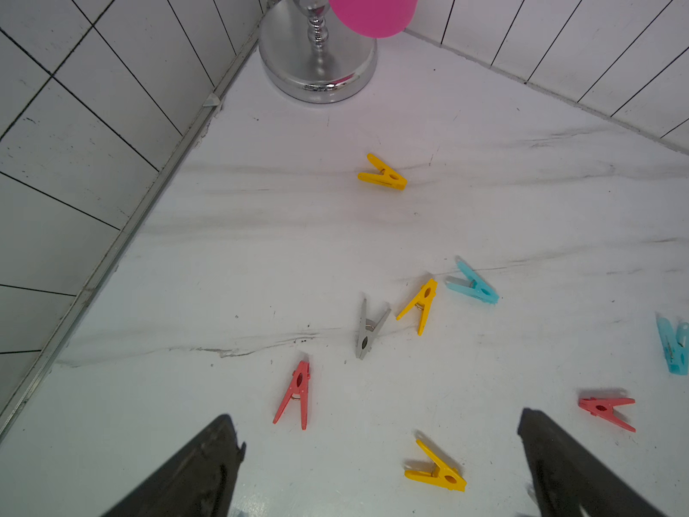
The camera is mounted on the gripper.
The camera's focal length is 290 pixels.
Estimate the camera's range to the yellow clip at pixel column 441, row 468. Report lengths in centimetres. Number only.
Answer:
26.0
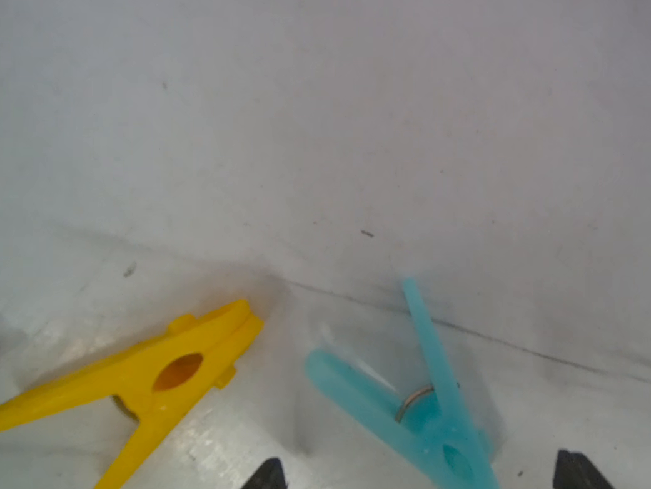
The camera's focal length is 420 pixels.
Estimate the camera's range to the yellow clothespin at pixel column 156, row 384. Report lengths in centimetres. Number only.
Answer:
10.0
